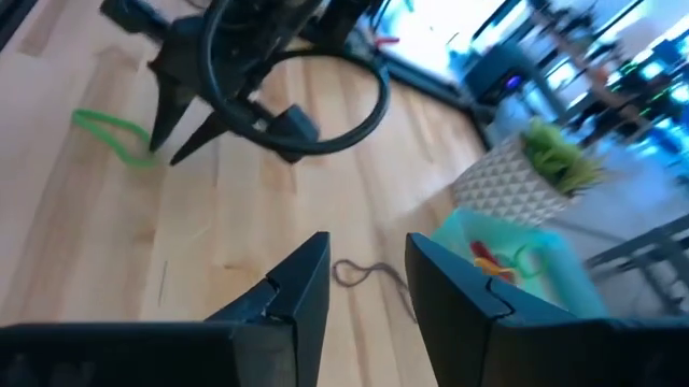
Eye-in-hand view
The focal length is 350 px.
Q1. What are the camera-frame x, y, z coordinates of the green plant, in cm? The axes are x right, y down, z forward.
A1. (29.7, -2.8, 46.0)

